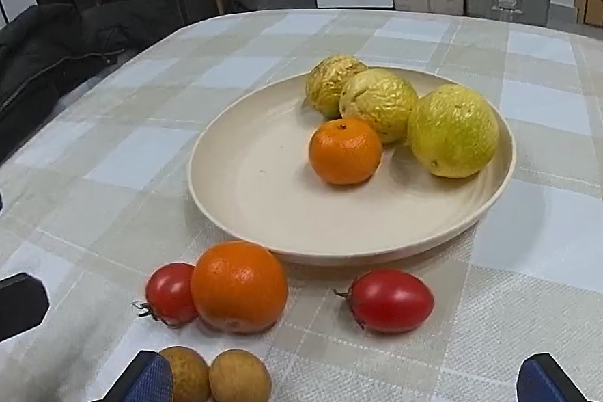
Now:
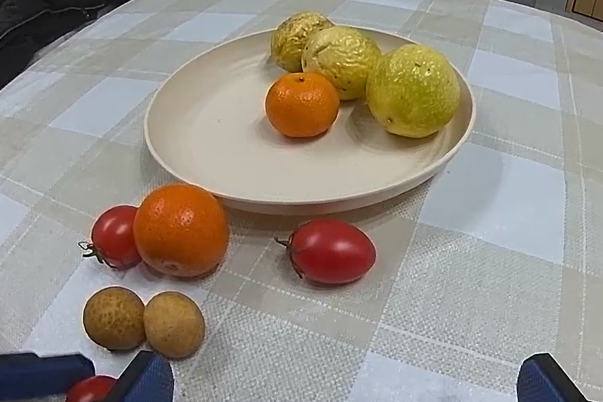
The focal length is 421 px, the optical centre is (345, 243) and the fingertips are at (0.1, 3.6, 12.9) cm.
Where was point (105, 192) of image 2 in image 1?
[152, 247]
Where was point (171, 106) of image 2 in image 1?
[212, 158]
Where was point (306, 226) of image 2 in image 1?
[365, 278]
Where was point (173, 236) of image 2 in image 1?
[235, 295]
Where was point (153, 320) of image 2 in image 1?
[221, 379]
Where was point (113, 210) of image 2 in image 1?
[166, 268]
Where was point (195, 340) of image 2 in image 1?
[263, 396]
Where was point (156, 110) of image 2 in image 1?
[198, 162]
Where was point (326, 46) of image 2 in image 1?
[363, 91]
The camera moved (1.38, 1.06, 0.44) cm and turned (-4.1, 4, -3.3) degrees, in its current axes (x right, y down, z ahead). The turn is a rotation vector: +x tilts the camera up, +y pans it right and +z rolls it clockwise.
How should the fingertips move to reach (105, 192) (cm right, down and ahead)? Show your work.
Same point in image 1: (152, 247)
Lens distortion: too large to triangulate
Depth ~ 26.0 cm
Right of the camera ~ -16.9 cm
Down from the camera ~ -3.6 cm
From the fingertips = (right, down, depth) - fingertips = (-16.9, -3.6, 26.0) - (0.1, 3.6, 12.9) = (-17.0, -7.2, 13.1) cm
Is that point where the fingertips would close? no
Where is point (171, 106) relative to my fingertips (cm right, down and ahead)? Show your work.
Same point in image 1: (212, 158)
Lens distortion: too large to triangulate
Depth ~ 28.6 cm
Right of the camera ~ -13.1 cm
Down from the camera ~ -10.3 cm
From the fingertips = (right, down, depth) - fingertips = (-13.1, -10.3, 28.6) - (0.1, 3.6, 12.9) = (-13.2, -13.9, 15.7) cm
Is that point where the fingertips would close? no
